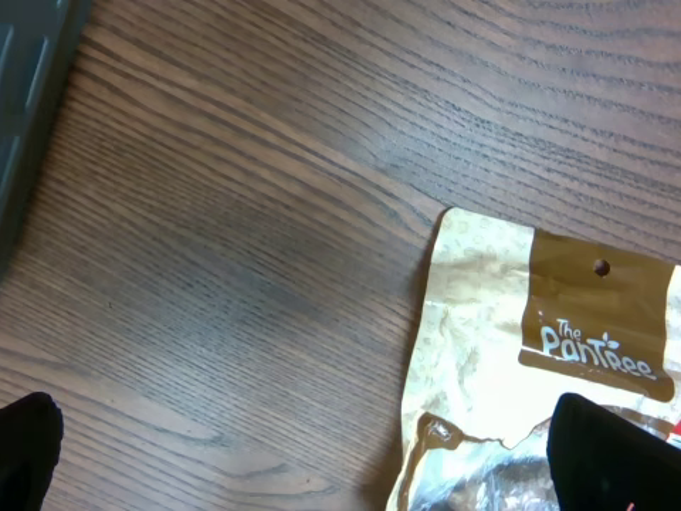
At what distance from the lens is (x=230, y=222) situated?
21.8 centimetres

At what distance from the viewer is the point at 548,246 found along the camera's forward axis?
22.3 centimetres

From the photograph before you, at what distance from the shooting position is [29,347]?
23.1 centimetres

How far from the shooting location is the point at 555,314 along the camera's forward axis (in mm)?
215

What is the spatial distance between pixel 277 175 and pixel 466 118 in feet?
0.289

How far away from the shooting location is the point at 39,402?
0.084 m

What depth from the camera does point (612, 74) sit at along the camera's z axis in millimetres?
208

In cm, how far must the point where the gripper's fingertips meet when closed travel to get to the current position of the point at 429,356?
13.6

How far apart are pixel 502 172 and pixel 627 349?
9.8 cm

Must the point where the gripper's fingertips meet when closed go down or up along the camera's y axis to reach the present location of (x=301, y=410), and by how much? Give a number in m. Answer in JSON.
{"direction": "down", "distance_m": 0.049}

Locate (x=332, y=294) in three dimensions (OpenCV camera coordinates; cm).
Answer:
(-0.4, 1.9, 22.9)

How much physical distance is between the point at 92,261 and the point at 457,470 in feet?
0.697

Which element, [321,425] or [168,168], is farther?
[321,425]

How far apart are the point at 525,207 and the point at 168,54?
0.176m

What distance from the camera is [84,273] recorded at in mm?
222

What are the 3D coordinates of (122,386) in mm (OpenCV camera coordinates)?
(-118, 71, 239)

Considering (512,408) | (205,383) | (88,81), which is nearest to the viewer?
(88,81)

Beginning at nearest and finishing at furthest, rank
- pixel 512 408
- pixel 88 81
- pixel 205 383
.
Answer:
1. pixel 88 81
2. pixel 512 408
3. pixel 205 383

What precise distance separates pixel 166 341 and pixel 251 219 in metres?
0.080

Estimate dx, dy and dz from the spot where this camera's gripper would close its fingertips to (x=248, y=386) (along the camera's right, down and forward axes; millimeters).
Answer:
(-39, 36, 146)

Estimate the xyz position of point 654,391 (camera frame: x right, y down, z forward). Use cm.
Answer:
(13.5, 5.9, 21.1)

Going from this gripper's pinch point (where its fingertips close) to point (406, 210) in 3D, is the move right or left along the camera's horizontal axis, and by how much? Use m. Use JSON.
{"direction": "right", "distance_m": 0.040}

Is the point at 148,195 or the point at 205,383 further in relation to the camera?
the point at 205,383

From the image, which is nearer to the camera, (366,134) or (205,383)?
(366,134)

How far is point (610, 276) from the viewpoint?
225mm

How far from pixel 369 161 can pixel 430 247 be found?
0.166 ft

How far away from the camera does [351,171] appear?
0.214 meters
